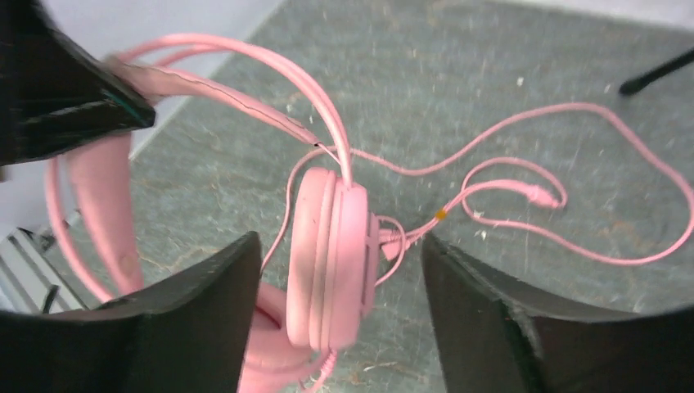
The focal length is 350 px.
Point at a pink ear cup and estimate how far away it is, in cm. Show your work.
Position in the image: (326, 295)
Opposite edges: (329, 170), (329, 350)
Apparent span = 350 - 170 = 180 px
Real span ≈ 9.2 cm
Depth = focal length * real span / apparent span = 350 * 9.2 / 180 = 17.9 cm
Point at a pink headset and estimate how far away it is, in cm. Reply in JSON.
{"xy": [307, 318], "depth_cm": 17.8}
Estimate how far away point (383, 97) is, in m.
0.505
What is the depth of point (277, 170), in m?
0.486
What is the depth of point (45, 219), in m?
0.573
